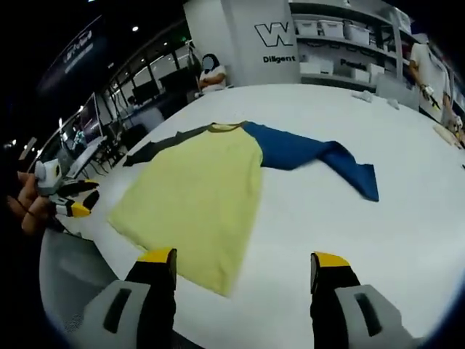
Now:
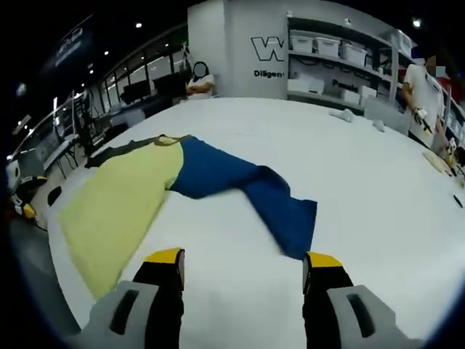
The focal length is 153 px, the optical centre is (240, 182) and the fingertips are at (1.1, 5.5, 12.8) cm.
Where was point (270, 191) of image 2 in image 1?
[342, 159]
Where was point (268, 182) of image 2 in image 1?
[339, 153]
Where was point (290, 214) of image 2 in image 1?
[361, 173]
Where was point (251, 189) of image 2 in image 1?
[329, 159]
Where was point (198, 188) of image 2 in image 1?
[289, 161]
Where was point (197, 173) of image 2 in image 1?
[280, 150]
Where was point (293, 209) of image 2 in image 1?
[361, 171]
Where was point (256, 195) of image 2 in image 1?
[334, 163]
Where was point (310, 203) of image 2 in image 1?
[369, 166]
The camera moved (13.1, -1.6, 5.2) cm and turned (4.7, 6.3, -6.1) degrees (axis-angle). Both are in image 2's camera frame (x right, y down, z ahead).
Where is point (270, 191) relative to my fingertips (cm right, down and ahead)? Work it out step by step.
Same point in image 1: (342, 159)
Lens distortion: too large to triangulate
Estimated depth ≈ 22.2 cm
Right of the camera = (x − centre x) × depth / focal length = (270 − 240) × 22.2 / 153 = 4.4 cm
Down from the camera = (y − centre y) × depth / focal length = (191 − 182) × 22.2 / 153 = 1.3 cm
Offset = (right, down, depth) − fingertips = (4.4, 1.3, 22.2) − (1.1, 5.5, 12.8) = (3.3, -4.2, 9.4) cm
Would the fingertips close on that exact spot? no
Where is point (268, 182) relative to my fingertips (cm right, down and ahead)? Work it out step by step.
Same point in image 1: (339, 153)
Lens distortion: too large to triangulate
Estimated depth ≈ 23.2 cm
Right of the camera = (x − centre x) × depth / focal length = (268 − 240) × 23.2 / 153 = 4.2 cm
Down from the camera = (y − centre y) × depth / focal length = (182 − 182) × 23.2 / 153 = 0.0 cm
Offset = (right, down, depth) − fingertips = (4.2, 0.0, 23.2) − (1.1, 5.5, 12.8) = (3.1, -5.5, 10.4) cm
Would the fingertips close on that exact spot? no
